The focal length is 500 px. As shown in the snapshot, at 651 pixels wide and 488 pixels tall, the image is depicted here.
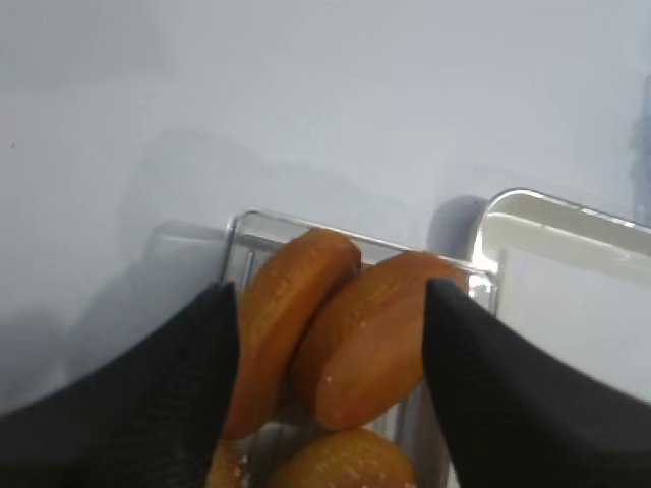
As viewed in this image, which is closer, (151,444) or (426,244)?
(151,444)

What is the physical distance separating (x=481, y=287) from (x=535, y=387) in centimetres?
23.6

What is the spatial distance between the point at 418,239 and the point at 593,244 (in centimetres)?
12.2

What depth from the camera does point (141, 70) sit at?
0.876ft

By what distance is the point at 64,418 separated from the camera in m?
0.063

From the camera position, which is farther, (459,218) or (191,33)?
(459,218)

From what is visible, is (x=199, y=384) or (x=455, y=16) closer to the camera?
(x=199, y=384)

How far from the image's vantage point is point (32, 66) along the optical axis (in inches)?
9.95

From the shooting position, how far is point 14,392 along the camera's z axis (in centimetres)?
23.0

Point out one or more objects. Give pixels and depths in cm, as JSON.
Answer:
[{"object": "smooth orange-brown bun halves", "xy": [335, 341], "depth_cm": 19.5}]

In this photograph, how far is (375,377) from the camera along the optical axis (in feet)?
0.737

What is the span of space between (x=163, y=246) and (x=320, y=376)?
0.365ft

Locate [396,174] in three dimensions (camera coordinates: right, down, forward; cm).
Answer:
(4.1, -2.8, 29.7)

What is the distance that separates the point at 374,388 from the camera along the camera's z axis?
0.747 feet

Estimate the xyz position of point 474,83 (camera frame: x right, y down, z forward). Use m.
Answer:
(0.095, -0.088, 0.322)

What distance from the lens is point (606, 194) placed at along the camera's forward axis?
336 mm

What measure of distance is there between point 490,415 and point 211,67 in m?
0.246

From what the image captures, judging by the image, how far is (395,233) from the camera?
29.1 centimetres
